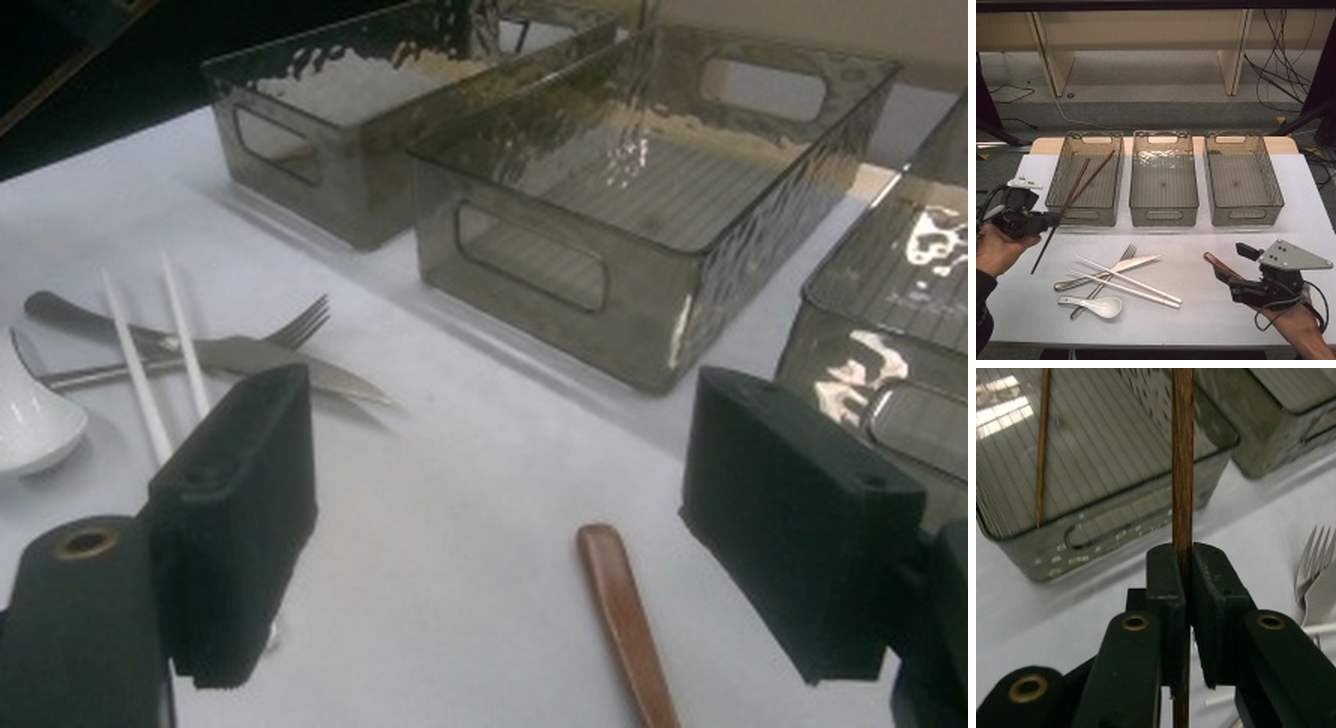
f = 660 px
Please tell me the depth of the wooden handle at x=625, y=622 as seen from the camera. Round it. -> 22 centimetres
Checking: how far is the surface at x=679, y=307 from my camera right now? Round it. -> 26 centimetres
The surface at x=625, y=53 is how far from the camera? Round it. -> 44 centimetres
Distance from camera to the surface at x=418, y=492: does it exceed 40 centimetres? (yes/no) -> no
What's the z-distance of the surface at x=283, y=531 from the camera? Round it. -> 8 centimetres
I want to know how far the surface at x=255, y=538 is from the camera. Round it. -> 7 centimetres
